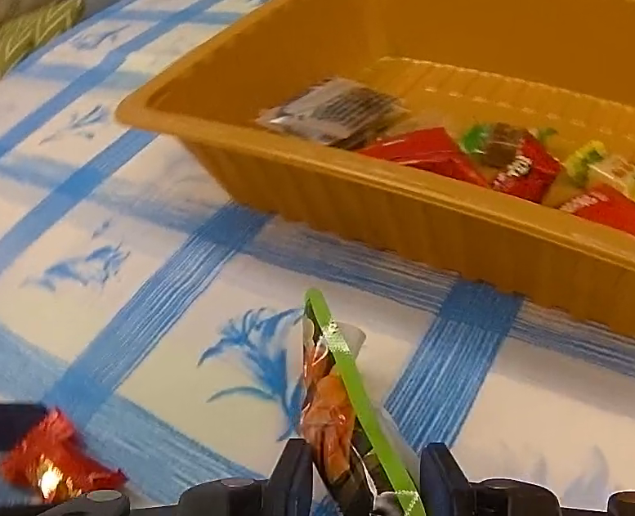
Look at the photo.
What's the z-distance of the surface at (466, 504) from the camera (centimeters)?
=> About 9.1 cm from the camera.
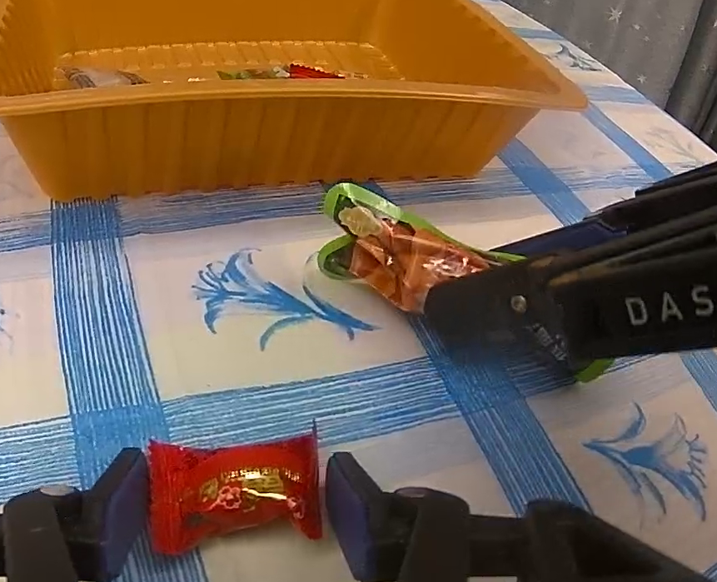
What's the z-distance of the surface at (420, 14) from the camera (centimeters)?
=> About 36.8 cm from the camera.
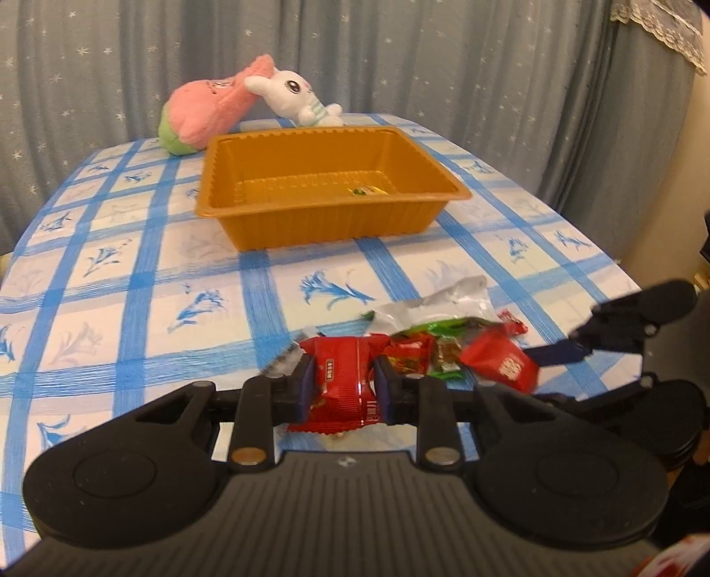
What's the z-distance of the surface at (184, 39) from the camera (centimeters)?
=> About 56.0 cm from the camera.
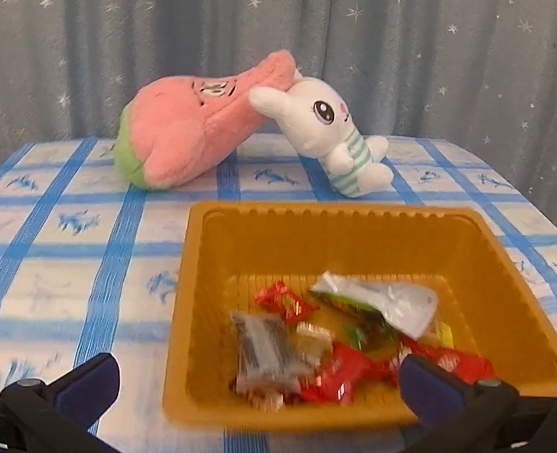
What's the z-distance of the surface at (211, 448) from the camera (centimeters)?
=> About 24.6 cm from the camera.
